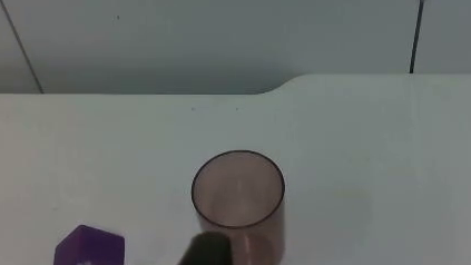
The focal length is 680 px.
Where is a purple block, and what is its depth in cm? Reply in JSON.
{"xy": [90, 249], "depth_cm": 55.9}
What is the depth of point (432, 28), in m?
0.653
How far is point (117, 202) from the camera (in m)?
0.618
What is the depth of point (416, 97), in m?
0.686
